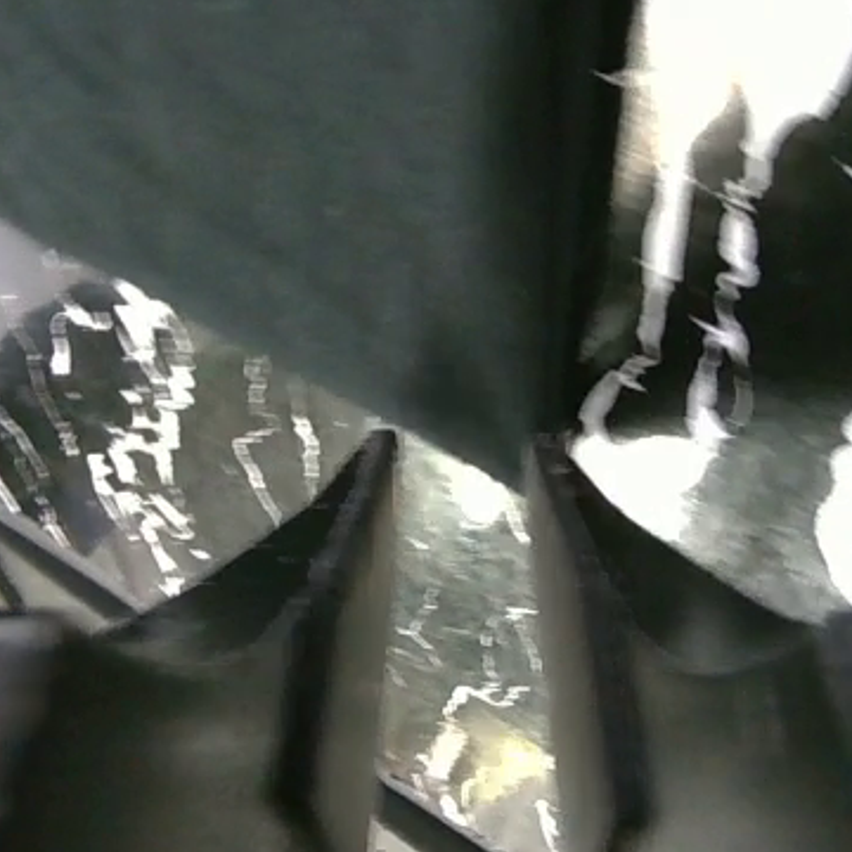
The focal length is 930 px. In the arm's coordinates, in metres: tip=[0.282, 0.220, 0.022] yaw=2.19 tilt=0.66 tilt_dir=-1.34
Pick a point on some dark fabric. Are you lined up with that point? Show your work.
Dark fabric: pixel (259, 27)
Going straight down, the gripper lands at: (500, 414)
Gap right in the image ≈ -0.043 m
Gap up in the image ≈ 0.058 m
Image right, in the arm's axes = (cos(yaw), sin(yaw)) = (cos(2.19), sin(2.19)) = (-0.580, 0.814)
Image up, in the arm's axes = (-sin(yaw), cos(yaw)) = (-0.814, -0.580)
Move = gap right × image right + gap up × image up = -0.043 × (-0.580, 0.814) + 0.058 × (-0.814, -0.580) = (-0.022, -0.069) m
Goal = tip + move = (0.282, 0.220) + (-0.022, -0.069) = (0.260, 0.151) m
Length of the move = √((-0.022)² + (-0.069)²) = 0.072 m
Lined up (within 0.02 m)? 0.072 ≥ 0.02, so no
